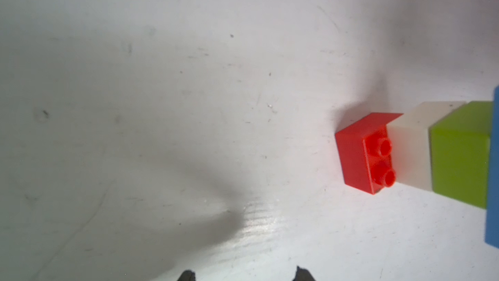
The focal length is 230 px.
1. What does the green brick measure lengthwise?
Best guess, 3.7 cm.
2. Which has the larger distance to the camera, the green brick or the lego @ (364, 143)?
Probably the lego.
